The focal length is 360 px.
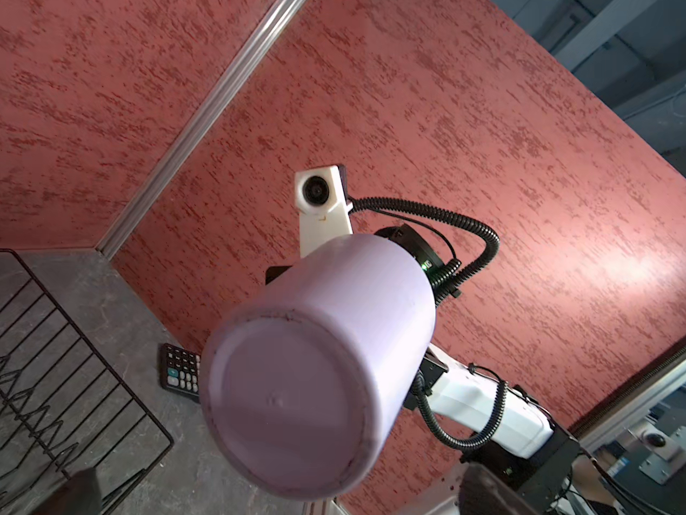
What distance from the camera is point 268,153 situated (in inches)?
32.59

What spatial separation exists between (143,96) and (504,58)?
2.293 ft

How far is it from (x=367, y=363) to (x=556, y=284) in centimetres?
83.1

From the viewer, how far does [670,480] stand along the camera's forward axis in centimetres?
71.8

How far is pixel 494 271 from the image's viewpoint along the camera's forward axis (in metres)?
0.826

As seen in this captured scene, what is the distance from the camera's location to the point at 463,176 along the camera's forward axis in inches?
32.26

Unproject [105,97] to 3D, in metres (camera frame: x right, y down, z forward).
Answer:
(-0.388, -0.245, 0.547)

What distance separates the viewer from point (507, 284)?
0.826 metres

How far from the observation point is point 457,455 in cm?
84.0

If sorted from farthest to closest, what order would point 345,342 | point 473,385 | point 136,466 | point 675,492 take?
point 675,492, point 136,466, point 473,385, point 345,342

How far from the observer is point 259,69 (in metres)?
0.821

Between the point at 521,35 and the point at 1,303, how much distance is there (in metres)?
1.031

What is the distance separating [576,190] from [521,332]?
281mm

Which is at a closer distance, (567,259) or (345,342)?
(345,342)

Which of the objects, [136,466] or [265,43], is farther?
[265,43]

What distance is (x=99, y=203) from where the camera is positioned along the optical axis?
0.715 m

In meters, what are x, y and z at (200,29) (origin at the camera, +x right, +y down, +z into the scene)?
(-0.257, -0.378, 0.634)

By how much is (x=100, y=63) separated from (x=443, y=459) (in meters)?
0.962

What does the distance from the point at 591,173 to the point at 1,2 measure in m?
0.961

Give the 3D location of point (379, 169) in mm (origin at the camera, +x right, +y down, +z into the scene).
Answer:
(69, -174, 823)

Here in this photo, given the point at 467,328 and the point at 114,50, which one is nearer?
the point at 114,50

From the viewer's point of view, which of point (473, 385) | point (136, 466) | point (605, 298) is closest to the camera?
point (473, 385)

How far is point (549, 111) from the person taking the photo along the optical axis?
811mm
